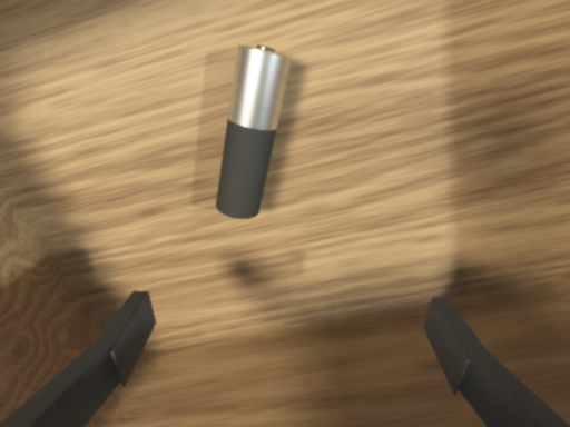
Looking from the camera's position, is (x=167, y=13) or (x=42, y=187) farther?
(x=42, y=187)

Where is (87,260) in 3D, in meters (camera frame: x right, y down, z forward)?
(-0.113, 0.027, 0.186)

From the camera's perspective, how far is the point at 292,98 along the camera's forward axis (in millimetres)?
144

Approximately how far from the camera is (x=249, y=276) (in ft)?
0.62

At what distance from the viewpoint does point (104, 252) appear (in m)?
0.18

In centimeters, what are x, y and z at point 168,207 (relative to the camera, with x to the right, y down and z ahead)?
(-6.0, -0.3, 17.0)

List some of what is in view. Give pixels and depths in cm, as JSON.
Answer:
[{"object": "bin", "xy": [341, 231], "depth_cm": 17.5}, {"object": "battery", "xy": [251, 129], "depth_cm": 12.9}]

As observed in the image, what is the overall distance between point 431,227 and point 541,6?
4.00 inches

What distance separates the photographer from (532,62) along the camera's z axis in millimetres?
136

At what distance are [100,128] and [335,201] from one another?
0.12 meters

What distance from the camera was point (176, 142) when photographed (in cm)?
15.4

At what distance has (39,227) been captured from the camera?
17.6cm

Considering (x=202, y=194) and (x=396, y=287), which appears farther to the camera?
(x=396, y=287)

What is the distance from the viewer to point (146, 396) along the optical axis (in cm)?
19.1

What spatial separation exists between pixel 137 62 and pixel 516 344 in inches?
8.63

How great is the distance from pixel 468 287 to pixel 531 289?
3.4 cm

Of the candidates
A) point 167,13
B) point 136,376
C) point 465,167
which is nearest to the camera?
point 167,13

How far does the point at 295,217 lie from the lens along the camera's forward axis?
0.562ft
